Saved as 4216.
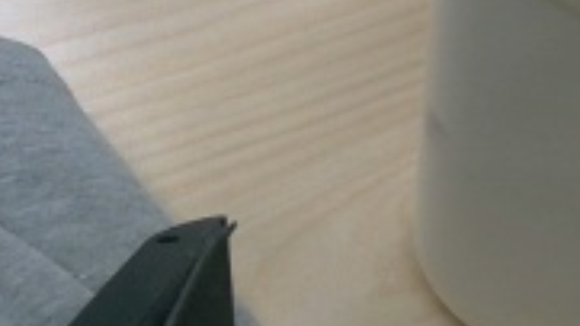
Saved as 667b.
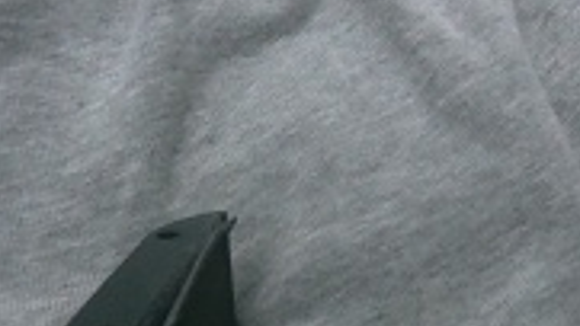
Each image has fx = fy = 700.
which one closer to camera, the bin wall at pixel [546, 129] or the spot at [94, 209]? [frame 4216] the bin wall at pixel [546, 129]
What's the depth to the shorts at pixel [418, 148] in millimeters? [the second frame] The camera is 107 mm from the shorts at pixel [418, 148].
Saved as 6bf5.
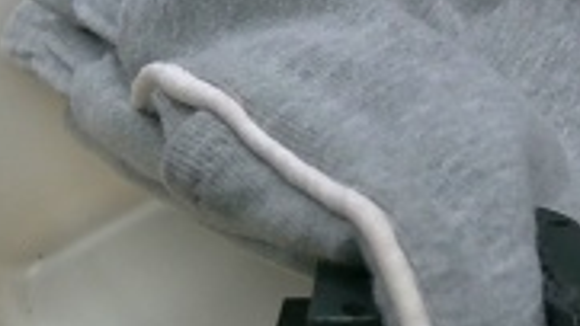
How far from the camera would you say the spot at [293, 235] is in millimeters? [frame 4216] About 174 mm.
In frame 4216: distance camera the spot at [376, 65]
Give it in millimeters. 221 mm from the camera.
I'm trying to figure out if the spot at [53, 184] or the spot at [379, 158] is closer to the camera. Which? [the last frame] It looks like the spot at [379, 158] is nearer.
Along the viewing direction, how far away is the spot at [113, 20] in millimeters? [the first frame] 235 mm or so.
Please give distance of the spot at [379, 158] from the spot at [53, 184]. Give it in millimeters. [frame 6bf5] Around 152 mm.
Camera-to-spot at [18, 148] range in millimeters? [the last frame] 205 mm.
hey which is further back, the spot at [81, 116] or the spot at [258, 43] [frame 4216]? The spot at [258, 43] is the farther one.
